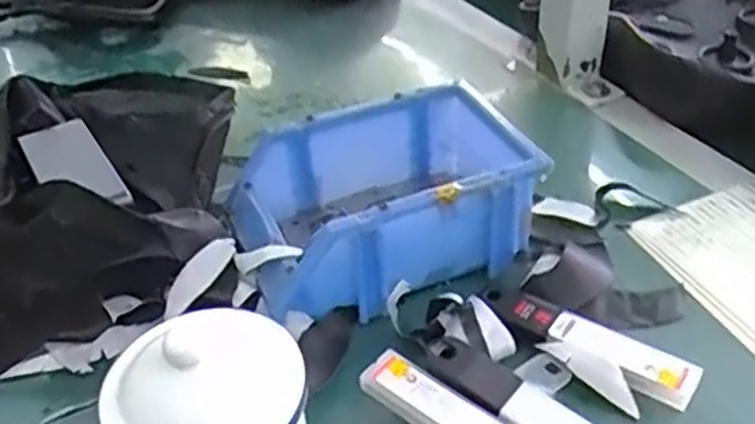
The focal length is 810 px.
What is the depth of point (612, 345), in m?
0.440
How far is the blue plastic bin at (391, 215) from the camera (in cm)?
50.8
